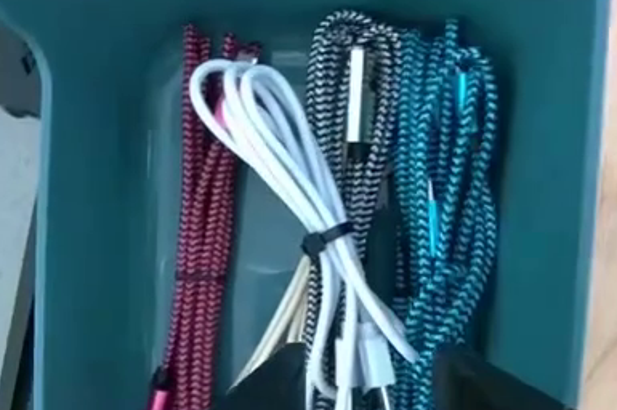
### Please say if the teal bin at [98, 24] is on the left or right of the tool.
For the teal bin at [98, 24], it's left.

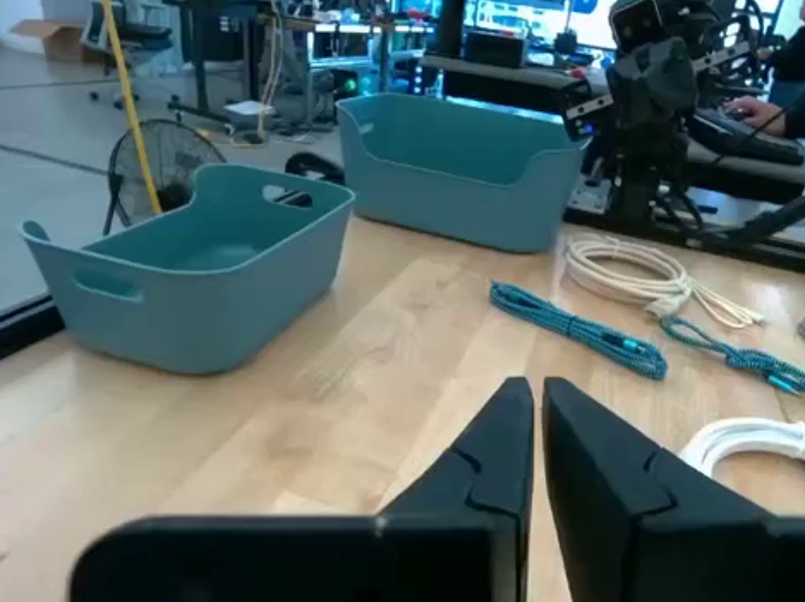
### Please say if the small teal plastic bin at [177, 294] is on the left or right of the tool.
For the small teal plastic bin at [177, 294], it's left.

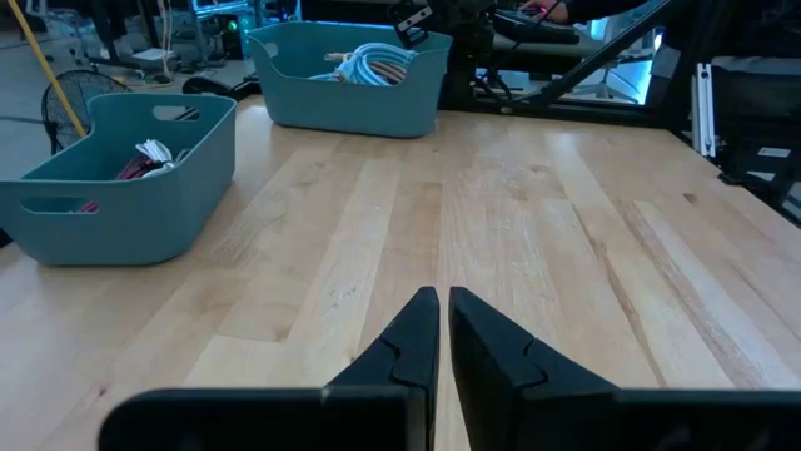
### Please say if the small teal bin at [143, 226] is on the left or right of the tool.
For the small teal bin at [143, 226], it's left.

